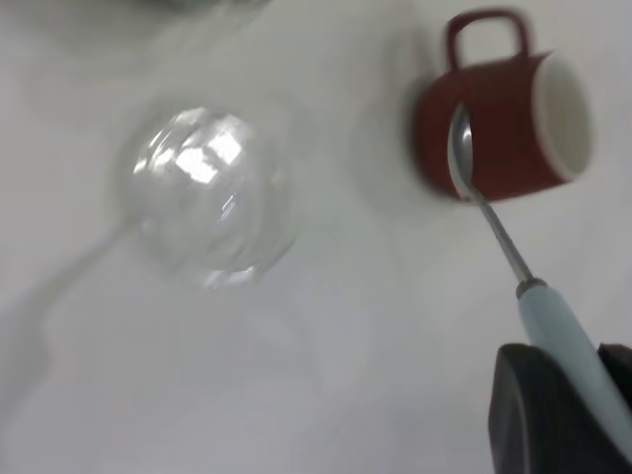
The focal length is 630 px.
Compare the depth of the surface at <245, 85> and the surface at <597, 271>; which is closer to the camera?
the surface at <245, 85>
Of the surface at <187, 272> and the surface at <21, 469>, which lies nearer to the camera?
the surface at <21, 469>
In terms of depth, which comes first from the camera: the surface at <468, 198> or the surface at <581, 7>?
the surface at <468, 198>
